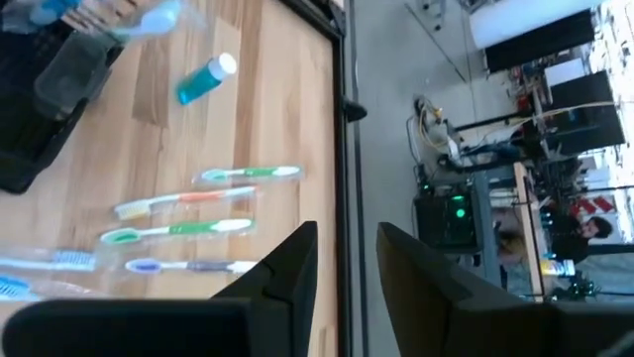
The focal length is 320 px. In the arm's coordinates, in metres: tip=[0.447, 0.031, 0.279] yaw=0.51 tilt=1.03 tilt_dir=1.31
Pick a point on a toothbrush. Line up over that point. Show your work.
Toothbrush: at (133, 209)
Where the gripper would land: (85, 261)
Error right in the picture ≈ 0.030 m
Error up in the picture ≈ 0.052 m
Picture right, in the arm's axes = (cos(yaw), sin(yaw)) = (cos(0.51), sin(0.51)) = (0.873, 0.488)
Picture up, in the arm's axes = (-sin(yaw), cos(yaw)) = (-0.488, 0.873)
Move = error right × picture right + error up × picture up = 0.030 × (0.873, 0.488) + 0.052 × (-0.488, 0.873) = (0.001, 0.060) m
Target = tip + move = (0.447, 0.031) + (0.001, 0.060) = (0.448, 0.091) m
Distance to move = √(0.001² + 0.060²) = 0.060 m
Lined up before the move (within 0.02 m)? 0.060 ≥ 0.02, so no
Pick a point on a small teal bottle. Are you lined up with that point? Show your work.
Small teal bottle: at (208, 75)
Where the gripper would land: (85, 261)
Error right in the picture ≈ 0.059 m
Error up in the picture ≈ 0.194 m
Picture right, in the arm's axes = (cos(yaw), sin(yaw)) = (cos(0.51), sin(0.51)) = (0.873, 0.488)
Picture up, in the arm's axes = (-sin(yaw), cos(yaw)) = (-0.488, 0.873)
Move = error right × picture right + error up × picture up = 0.059 × (0.873, 0.488) + 0.194 × (-0.488, 0.873) = (-0.043, 0.198) m
Target = tip + move = (0.447, 0.031) + (-0.043, 0.198) = (0.404, 0.229) m
Distance to move = √((-0.043)² + 0.198²) = 0.203 m
Lined up (within 0.02 m)? 0.203 ≥ 0.02, so no
